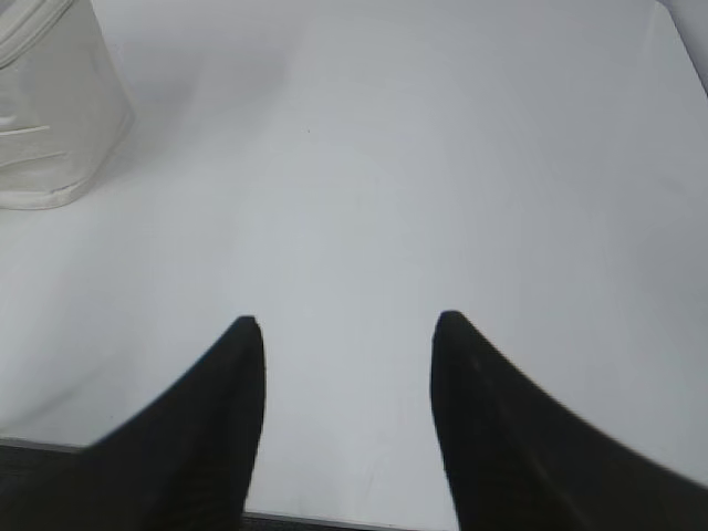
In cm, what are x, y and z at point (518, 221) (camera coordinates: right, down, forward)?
(12.7, -1.9, 42.8)

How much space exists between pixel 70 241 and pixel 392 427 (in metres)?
0.277

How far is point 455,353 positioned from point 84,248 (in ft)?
1.260

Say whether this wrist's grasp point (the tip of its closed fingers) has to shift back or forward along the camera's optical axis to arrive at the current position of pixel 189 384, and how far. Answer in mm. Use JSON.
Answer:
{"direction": "back", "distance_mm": 32}

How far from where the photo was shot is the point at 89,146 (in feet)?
1.385

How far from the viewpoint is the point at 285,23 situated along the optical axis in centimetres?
58.8

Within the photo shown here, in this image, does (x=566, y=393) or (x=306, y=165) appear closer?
(x=566, y=393)

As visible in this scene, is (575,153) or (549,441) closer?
(549,441)

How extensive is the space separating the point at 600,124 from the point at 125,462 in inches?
20.22

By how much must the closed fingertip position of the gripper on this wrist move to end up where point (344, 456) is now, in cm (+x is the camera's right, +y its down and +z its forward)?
(-0.6, 9.9, 20.2)

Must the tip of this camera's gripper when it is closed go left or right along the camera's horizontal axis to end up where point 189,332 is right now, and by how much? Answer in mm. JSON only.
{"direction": "left", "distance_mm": 112}

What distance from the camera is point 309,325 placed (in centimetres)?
37.4

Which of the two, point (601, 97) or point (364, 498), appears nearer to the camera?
point (364, 498)

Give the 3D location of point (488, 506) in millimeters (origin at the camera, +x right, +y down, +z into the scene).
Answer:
(20, 39, 82)

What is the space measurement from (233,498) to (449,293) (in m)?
0.309

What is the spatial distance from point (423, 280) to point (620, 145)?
9.06 inches

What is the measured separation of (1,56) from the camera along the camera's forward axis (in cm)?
32.1

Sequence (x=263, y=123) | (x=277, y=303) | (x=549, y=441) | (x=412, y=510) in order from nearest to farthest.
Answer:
1. (x=549, y=441)
2. (x=412, y=510)
3. (x=277, y=303)
4. (x=263, y=123)

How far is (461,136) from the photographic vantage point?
1.595ft

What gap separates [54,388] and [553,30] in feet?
1.856

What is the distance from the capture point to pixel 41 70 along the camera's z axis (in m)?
0.355

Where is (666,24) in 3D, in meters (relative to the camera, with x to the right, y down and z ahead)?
(0.335, -0.238, 0.591)

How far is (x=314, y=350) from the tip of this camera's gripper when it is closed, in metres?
0.247

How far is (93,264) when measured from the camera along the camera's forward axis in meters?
0.403

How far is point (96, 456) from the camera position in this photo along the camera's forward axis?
0.070 m

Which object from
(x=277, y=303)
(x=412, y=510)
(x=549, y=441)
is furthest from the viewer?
(x=277, y=303)

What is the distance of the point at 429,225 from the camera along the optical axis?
0.426 m
